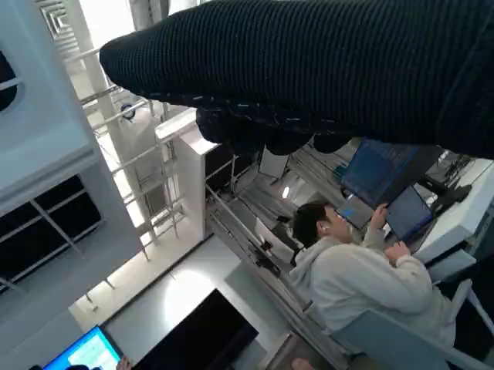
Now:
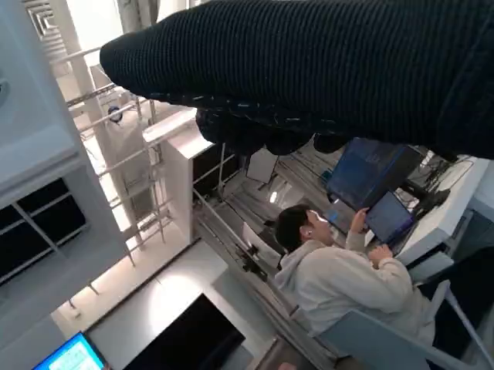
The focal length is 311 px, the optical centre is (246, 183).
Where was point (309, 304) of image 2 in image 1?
[324, 301]
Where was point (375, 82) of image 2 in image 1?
on the gripper
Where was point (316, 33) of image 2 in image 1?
on the gripper
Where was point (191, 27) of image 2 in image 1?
on the gripper
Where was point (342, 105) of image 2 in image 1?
on the gripper
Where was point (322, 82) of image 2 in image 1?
on the gripper
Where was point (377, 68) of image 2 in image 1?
on the gripper
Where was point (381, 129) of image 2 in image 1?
on the gripper
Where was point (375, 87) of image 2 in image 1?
on the gripper
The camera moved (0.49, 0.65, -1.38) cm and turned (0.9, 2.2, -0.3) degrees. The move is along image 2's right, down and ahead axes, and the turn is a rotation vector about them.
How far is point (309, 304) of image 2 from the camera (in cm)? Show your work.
Same point in image 1: (324, 301)
Lens distortion: small
Without the rotation = (324, 301) rotated by (-0.9, -2.2, 0.3) degrees = (311, 306)
Parallax in x = 311 - 309 = 2 px, too small to triangulate
Depth by eye ≈ 111.4 cm
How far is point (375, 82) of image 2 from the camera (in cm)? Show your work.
Same point in image 1: it moves with the camera, so can't triangulate
Depth by eye ≈ 5.9 cm
